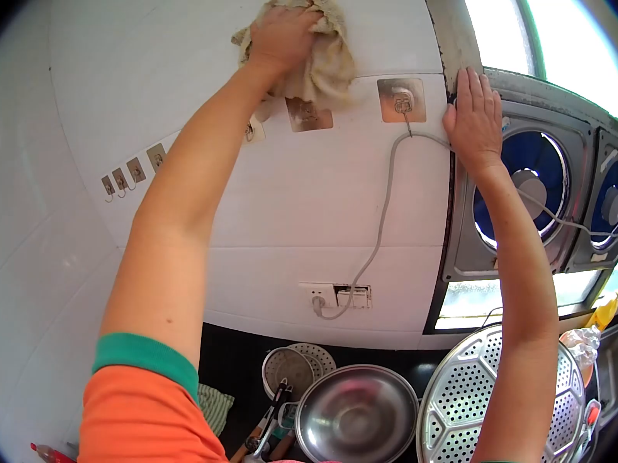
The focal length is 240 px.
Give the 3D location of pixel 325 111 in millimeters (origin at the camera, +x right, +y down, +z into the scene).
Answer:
(26, -178, 320)

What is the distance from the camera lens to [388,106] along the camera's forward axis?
292mm

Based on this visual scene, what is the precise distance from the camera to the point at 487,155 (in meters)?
0.23

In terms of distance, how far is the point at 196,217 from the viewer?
0.17m

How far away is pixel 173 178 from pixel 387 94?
0.958 feet

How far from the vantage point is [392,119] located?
302 millimetres

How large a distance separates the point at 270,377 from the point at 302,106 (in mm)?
729

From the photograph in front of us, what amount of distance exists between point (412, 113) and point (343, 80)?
0.11 metres

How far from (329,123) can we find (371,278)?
0.33m

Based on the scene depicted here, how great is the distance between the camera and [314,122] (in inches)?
13.15

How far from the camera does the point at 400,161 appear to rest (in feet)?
1.05

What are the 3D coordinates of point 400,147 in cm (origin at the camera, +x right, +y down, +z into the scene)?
(13.1, -12.0, 30.9)

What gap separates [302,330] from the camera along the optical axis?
2.091ft

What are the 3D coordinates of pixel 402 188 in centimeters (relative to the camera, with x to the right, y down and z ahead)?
(14.4, -6.7, 34.4)

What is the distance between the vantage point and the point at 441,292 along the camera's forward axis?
463 millimetres

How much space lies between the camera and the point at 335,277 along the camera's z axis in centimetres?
51.7
